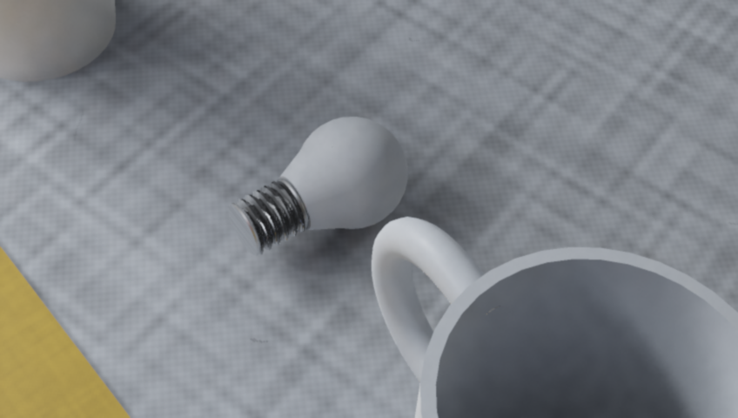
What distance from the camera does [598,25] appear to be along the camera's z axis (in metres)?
0.39

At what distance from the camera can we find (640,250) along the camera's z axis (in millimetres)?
331

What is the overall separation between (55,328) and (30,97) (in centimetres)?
8.8

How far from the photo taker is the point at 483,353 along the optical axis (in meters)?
0.25

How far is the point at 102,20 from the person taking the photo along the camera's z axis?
361mm

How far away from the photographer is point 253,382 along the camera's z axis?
0.986 ft

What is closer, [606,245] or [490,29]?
[606,245]

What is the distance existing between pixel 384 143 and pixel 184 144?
0.235 feet

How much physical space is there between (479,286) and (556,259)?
0.02 m

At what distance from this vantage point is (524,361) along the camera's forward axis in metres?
0.27

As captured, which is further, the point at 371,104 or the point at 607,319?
the point at 371,104

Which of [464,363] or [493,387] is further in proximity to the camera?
[493,387]

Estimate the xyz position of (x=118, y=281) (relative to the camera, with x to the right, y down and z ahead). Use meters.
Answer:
(-0.071, 0.021, 0.318)

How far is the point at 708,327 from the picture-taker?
23.2cm

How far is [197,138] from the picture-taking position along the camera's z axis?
0.35 m

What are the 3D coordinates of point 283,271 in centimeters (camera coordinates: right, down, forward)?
(-2.5, 1.8, 32.2)

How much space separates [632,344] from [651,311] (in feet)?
0.05
